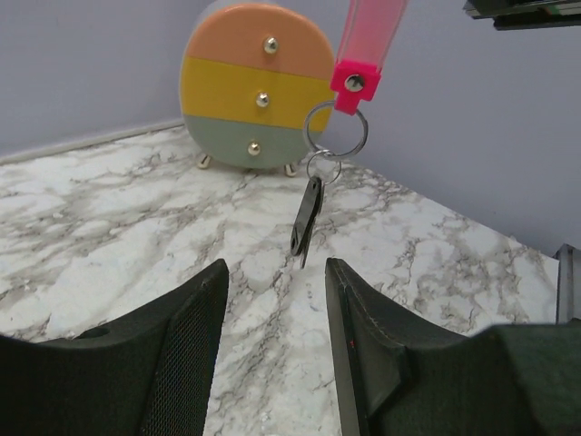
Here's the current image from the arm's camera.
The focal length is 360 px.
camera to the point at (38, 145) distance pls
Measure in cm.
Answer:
About 54.8 cm from the camera.
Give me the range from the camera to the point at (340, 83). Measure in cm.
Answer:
13.2 cm from the camera.
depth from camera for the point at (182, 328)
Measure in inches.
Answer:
Maybe 3.4 in.
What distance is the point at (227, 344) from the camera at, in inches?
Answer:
I'd estimate 13.2 in.
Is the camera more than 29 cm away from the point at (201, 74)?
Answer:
yes
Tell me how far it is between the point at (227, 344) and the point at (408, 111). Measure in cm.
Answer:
They're about 55.5 cm apart.
